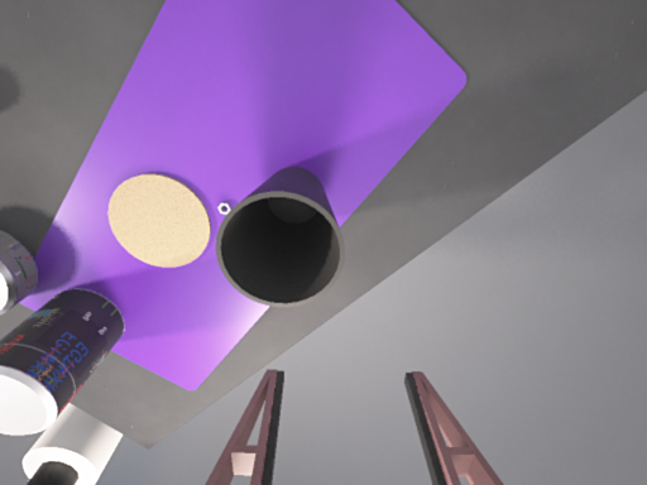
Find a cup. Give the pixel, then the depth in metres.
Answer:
(282, 241), 0.282 metres

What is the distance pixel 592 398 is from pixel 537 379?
326 mm

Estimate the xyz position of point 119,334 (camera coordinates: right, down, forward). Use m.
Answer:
(-0.207, 0.093, 0.352)

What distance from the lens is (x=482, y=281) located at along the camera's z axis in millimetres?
1422

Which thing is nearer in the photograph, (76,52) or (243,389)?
(76,52)

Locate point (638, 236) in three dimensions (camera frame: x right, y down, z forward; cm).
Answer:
(121.9, -2.2, 134.0)

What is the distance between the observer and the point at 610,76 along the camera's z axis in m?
0.269

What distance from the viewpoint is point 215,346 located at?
378mm

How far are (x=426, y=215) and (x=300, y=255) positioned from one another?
128mm

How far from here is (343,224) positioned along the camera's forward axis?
1.049 feet

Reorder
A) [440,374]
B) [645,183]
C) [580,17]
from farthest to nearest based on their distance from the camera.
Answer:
[440,374], [645,183], [580,17]

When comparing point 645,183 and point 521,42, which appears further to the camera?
point 645,183

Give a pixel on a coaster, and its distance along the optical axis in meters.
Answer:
(159,220), 0.312 meters

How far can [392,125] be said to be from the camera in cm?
28.2

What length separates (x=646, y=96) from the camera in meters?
1.130

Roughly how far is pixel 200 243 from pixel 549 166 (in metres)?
1.311

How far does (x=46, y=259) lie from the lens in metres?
0.333

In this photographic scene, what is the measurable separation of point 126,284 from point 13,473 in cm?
254.5

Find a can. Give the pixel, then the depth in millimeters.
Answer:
[53,358], 274 millimeters

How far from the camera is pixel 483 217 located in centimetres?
130.6
